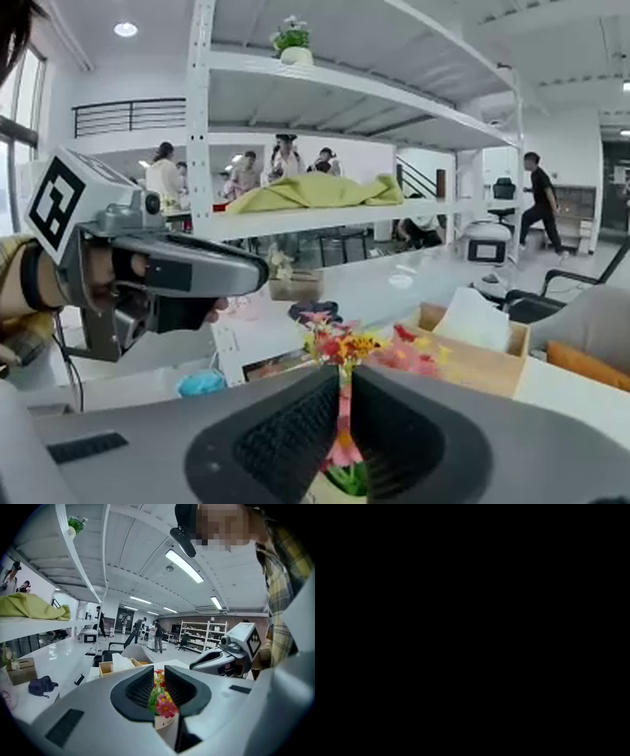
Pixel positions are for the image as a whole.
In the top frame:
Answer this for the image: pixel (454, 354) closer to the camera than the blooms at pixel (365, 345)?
no
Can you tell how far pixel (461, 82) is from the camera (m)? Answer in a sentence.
Seen from the camera, pixel (461, 82) lies at a depth of 1.242 m.
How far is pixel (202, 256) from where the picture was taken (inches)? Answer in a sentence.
Along the camera's viewing axis, pixel (202, 256) is 6.3 in out.
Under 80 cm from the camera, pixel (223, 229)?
yes
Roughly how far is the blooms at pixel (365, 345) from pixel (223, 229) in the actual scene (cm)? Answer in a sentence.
Taking depth into account, the blooms at pixel (365, 345) and pixel (223, 229) are 48.2 cm apart.
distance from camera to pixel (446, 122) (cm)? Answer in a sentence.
From the viewpoint of this photo, pixel (446, 122) is 94.6 cm away.
